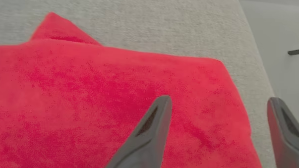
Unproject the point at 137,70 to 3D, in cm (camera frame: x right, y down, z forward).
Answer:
(-0.9, -1.1, 19.6)

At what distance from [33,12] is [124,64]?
0.121m

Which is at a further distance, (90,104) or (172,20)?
(172,20)

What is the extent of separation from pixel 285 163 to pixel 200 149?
106 millimetres

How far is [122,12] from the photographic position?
0.278 meters

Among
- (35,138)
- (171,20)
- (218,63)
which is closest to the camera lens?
(35,138)

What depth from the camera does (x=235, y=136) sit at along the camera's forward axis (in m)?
0.186

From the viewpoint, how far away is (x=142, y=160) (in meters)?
0.084

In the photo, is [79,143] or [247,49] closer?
[79,143]

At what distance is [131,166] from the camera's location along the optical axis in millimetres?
80

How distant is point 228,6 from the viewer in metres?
0.323

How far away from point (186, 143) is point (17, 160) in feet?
0.324

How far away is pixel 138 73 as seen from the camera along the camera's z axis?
195 millimetres

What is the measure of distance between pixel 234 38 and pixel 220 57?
0.134 feet

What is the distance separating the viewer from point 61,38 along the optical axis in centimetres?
20.4

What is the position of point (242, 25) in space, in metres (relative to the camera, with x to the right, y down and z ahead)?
(0.122, -0.077, 0.309)

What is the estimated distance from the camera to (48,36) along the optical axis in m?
0.201
